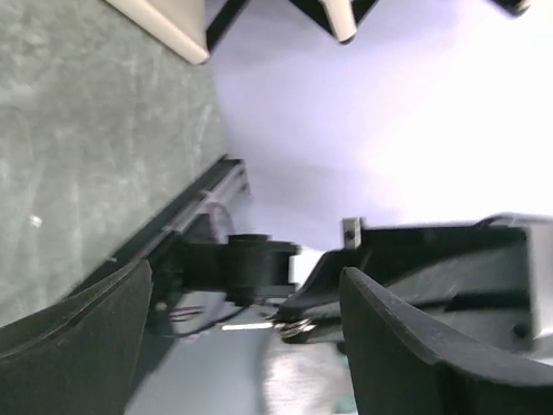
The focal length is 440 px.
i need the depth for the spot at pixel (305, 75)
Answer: around 0.717 meters
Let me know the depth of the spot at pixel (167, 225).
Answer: around 0.550 meters
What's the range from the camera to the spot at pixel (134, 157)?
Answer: around 0.484 meters
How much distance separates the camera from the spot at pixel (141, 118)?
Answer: around 0.501 meters
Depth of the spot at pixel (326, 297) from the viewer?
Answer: around 0.188 meters
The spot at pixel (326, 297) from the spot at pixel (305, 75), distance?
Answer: around 0.587 meters
